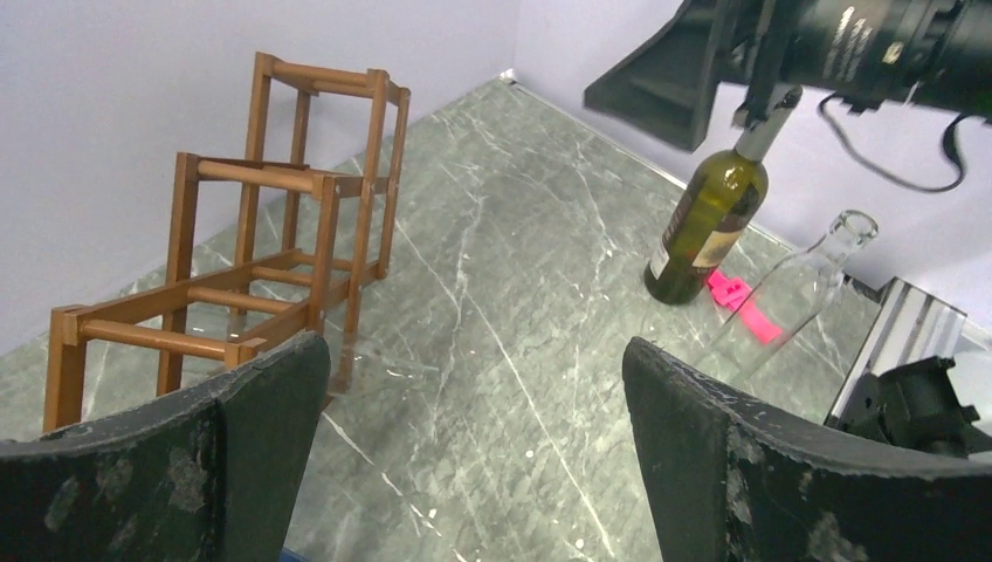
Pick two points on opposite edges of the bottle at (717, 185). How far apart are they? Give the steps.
Real size ~ 7.1 cm
Edge pixels: (695, 172), (756, 210)
Size in pixels = sqrt((756 - 695)**2 + (210 - 172)**2) = 72 px
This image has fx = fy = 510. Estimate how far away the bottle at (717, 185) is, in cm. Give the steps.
Distance = focal length * real size / size in pixels = 510 * 7.1 / 72 = 50.3 cm
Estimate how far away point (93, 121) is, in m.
0.487
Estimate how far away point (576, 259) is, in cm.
67.8
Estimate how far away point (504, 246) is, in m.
0.681
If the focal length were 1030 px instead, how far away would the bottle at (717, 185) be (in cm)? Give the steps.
Distance = focal length * real size / size in pixels = 1030 * 7.1 / 72 = 101.6 cm
